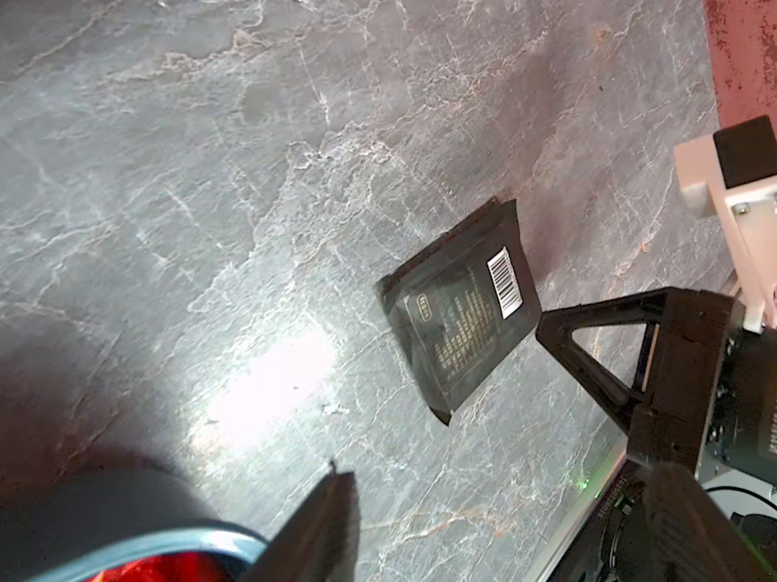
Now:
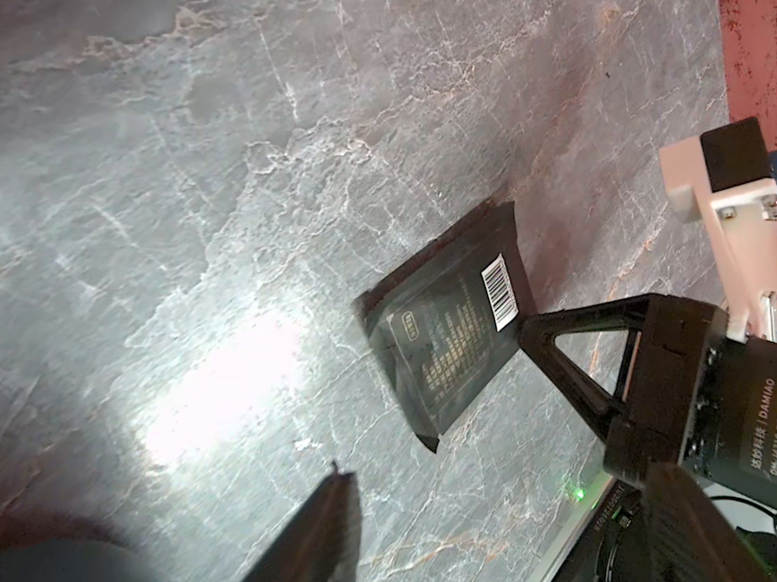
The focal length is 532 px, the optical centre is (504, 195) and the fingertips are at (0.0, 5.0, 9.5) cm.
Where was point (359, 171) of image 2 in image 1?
[380, 169]
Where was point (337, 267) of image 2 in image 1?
[361, 252]
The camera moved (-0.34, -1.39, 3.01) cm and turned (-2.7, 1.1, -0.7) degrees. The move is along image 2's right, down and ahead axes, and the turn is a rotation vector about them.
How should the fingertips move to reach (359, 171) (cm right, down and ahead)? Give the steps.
In image 1: (380, 169)
Lens distortion: small
With the camera's turn undone = (380, 169) rotated by (2.7, -1.1, 0.7) degrees = (369, 142)
Disparity in y = 142 − 171 = -29 px
Pixels from centre = 142 − 195 = -53 px
Depth = (focal length × move down − pixels from centre × move ahead) ÷ disparity = (532 × (-1.39) − (-53) × 3.01) ÷ (-29) = (-739.48 − (-159.53)) ÷ (-29) = -579.95 ÷ (-29) = 20.0 cm
Right of the camera = (x − centre x) × depth ÷ focal length = (359 − 504) × 20.0 ÷ 532 = -5.5 cm
Down from the camera = (y − centre y) × depth ÷ focal length = (171 − 195) × 20.0 ÷ 532 = -0.9 cm
From the fingertips = (right, down, depth) − fingertips = (-5.5, -0.9, 20.0) − (0.0, 5.0, 9.5) = (-5.5, -5.9, 10.5) cm
Between the fingers? no
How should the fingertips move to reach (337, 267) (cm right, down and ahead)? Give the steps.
In image 1: (361, 252)
Lens distortion: small
With the camera's turn undone = (361, 252) rotated by (2.7, -1.1, 0.7) degrees = (350, 225)
Disparity in y = 225 − 267 = -42 px
Pixels from centre = 225 − 195 = 30 px
Depth = (focal length × move down − pixels from centre × move ahead) ÷ disparity = (532 × (-1.39) − 30 × 3.01) ÷ (-42) = (-739.48 − 90.3) ÷ (-42) = -829.78 ÷ (-42) = 19.8 cm
Right of the camera ≈ -6.2 cm
Down from the camera ≈ 2.5 cm
From the fingertips = (right, down, depth) − fingertips = (-6.2, 2.5, 19.8) − (0.0, 5.0, 9.5) = (-6.2, -2.5, 10.3) cm
Between the fingers? no
